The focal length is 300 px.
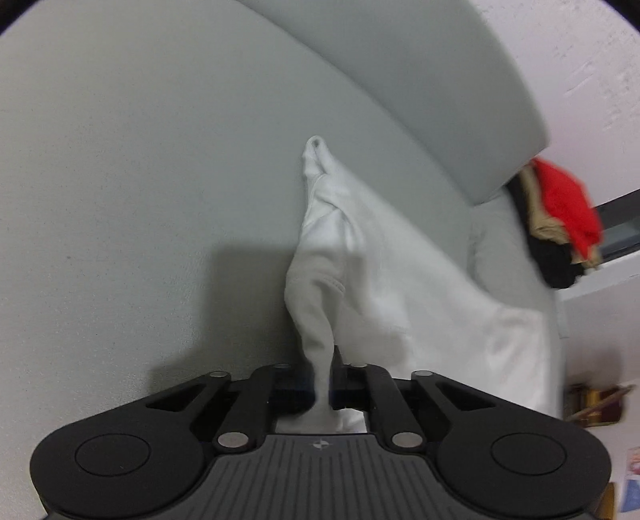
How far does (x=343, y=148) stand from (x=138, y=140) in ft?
0.619

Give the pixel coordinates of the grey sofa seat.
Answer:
[140,200]

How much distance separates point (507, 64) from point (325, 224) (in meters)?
0.478

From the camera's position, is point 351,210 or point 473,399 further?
point 351,210

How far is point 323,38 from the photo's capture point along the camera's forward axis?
31.8 centimetres

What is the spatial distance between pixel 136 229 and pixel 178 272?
0.098 feet

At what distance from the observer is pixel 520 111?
37.8 centimetres

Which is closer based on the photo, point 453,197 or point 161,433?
point 161,433

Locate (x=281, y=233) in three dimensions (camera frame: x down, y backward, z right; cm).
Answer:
(-3.0, -17.7, -2.4)

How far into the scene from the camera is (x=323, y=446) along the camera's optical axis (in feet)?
0.193

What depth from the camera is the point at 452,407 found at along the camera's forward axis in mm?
72

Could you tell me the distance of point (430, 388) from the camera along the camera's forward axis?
85 millimetres

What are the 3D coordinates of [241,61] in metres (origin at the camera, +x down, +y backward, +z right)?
(-0.203, -0.208, -0.074)

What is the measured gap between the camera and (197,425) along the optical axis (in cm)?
6.7

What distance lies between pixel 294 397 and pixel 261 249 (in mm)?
92

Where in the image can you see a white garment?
[384, 264]

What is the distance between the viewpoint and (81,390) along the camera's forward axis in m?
0.083

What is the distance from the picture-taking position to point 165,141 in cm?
14.1
